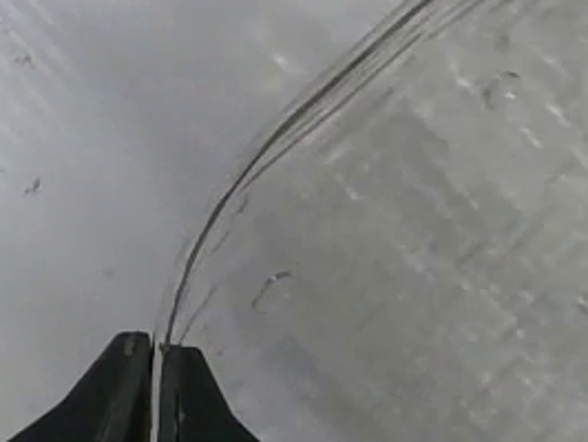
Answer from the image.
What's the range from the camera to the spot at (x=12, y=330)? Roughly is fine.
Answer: Approximately 20 centimeters
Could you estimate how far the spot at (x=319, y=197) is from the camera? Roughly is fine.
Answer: Approximately 21 centimeters
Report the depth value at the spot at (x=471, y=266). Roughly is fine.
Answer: Approximately 21 centimeters
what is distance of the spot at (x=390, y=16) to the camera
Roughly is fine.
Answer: Approximately 20 centimeters
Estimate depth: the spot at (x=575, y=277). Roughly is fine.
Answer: Approximately 22 centimeters
